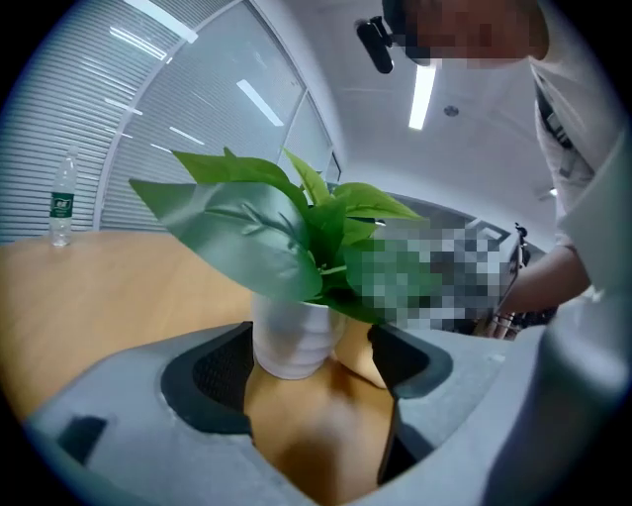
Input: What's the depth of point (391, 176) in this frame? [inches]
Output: 114.3in
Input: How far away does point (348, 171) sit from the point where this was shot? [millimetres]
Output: 3203mm
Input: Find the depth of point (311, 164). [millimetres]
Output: 1797mm
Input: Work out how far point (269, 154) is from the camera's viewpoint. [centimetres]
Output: 110.9cm
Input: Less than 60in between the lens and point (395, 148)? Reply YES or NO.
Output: NO
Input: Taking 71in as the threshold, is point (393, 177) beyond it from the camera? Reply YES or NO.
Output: YES
